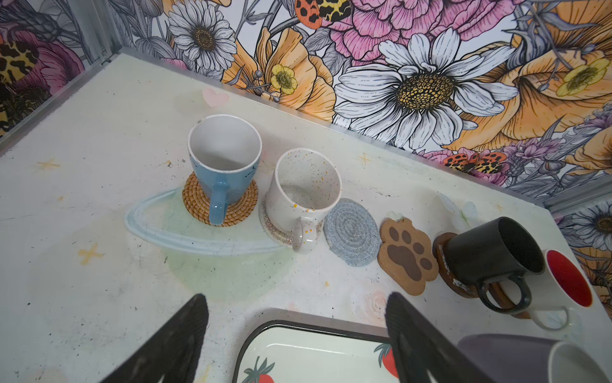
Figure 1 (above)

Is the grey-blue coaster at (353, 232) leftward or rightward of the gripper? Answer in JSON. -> {"result": "right"}
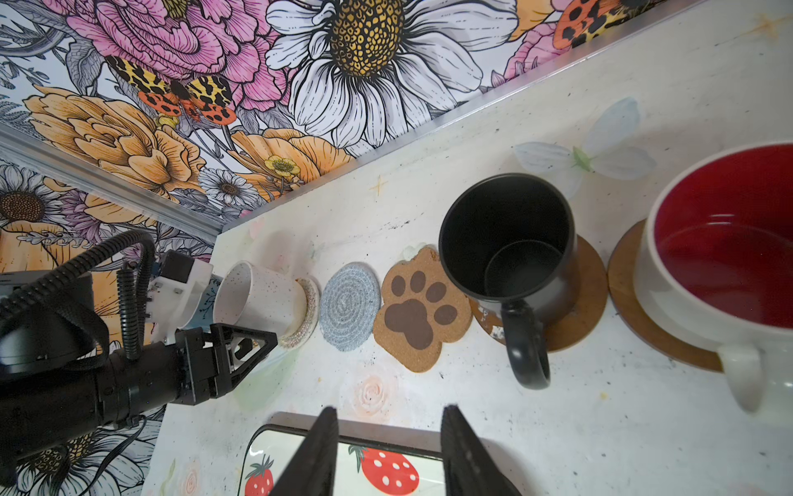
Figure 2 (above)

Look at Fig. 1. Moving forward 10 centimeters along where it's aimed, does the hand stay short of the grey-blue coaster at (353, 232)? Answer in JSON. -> {"result": true}
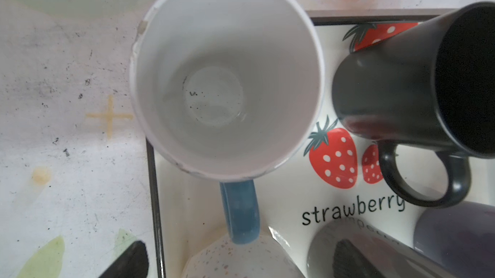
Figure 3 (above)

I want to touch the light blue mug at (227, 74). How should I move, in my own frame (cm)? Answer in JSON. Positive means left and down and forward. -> {"left_cm": 1, "down_cm": -3, "forward_cm": 13}
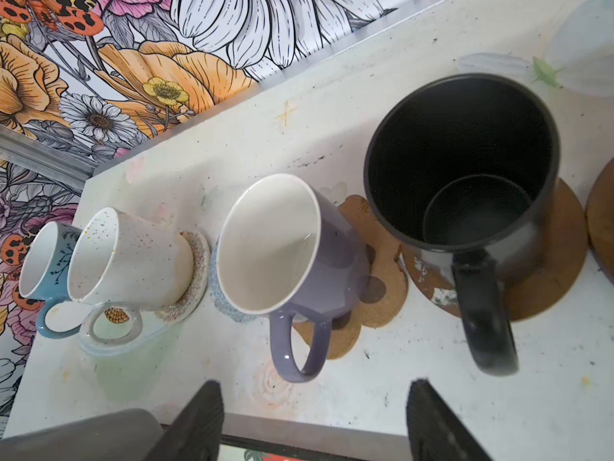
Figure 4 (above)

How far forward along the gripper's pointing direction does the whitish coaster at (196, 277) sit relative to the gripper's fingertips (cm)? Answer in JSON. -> {"result_cm": 24}
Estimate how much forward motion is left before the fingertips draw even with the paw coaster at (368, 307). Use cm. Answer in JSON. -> {"result_cm": 13}
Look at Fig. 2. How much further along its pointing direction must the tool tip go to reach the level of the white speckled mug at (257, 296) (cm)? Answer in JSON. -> {"result_cm": 23}
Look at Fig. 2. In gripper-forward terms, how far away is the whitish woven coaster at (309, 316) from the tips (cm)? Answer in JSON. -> {"result_cm": 27}
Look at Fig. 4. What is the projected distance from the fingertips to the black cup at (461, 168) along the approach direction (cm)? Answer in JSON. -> {"result_cm": 14}
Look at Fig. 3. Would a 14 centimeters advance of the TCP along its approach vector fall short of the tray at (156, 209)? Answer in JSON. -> {"result": false}
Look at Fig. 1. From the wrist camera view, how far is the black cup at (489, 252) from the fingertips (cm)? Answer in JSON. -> {"result_cm": 37}
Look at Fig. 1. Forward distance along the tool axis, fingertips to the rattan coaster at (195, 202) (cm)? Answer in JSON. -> {"result_cm": 21}
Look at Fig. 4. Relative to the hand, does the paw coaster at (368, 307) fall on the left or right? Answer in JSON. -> {"result": "right"}
